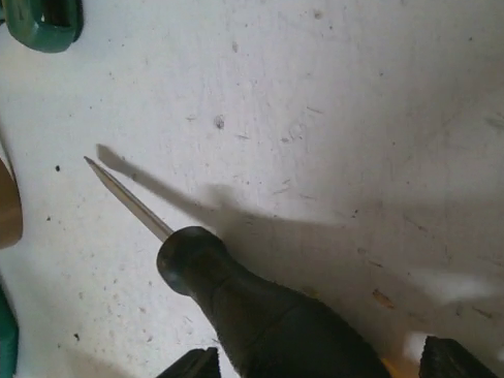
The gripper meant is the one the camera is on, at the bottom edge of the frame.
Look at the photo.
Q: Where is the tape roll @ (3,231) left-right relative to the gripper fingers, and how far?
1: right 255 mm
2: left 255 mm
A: 2
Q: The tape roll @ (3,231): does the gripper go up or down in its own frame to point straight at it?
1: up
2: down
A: 2
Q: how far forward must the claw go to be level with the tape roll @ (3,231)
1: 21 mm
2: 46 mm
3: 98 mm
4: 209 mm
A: 4
